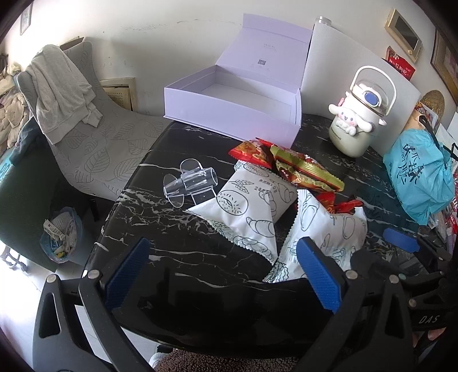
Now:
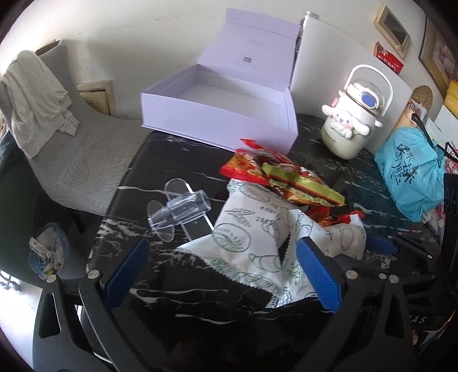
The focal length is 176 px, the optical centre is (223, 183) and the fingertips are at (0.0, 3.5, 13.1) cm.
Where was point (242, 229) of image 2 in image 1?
[241, 195]
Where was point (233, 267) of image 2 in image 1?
[232, 231]
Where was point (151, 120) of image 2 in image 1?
[171, 112]
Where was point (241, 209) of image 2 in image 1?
[242, 180]
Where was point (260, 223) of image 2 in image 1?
[257, 191]
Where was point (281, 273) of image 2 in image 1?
[276, 241]
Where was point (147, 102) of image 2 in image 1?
[169, 95]
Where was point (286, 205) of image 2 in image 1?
[286, 185]
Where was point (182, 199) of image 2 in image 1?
[194, 173]
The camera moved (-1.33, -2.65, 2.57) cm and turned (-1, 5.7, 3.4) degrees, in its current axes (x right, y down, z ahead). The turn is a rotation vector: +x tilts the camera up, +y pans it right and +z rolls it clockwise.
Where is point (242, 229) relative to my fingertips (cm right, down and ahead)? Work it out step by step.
In image 1: (241, 195)
Lens distortion: small
Corrected for the turn = (241, 195) rotated by (1, -5.7, -3.4) degrees = (224, 191)
Disparity in y = 191 - 229 = -38 px
Pixels from centre = 191 - 183 = 8 px
Depth = (focal length · move down - pixels from centre · move ahead) / disparity = (176 · (-2.65) - 8 · 2.57) / (-38) = (-466.4 - 20.56) / (-38) = -486.96 / (-38) = 12.8 cm
Right of the camera = (x - centre x) · depth / focal length = (242 - 223) · 12.8 / 176 = 1.4 cm
Down from the camera = (y - centre y) · depth / focal length = (229 - 183) · 12.8 / 176 = 3.3 cm
From the fingertips = (right, down, depth) - fingertips = (1.4, 3.3, 12.8) - (0.0, 3.5, 13.1) = (1.4, -0.2, -0.3) cm
Between the fingers? yes
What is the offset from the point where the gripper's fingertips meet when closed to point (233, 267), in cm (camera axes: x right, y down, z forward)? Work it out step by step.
In image 1: (232, 231)
Lens distortion: too large to triangulate
Depth by eye ≈ 11.7 cm
Right of the camera ≈ 0.7 cm
Down from the camera ≈ 6.1 cm
From the fingertips = (right, down, depth) - fingertips = (0.7, 6.1, 11.7) - (0.0, 3.5, 13.1) = (0.7, 2.6, -1.4) cm
Between the fingers? no
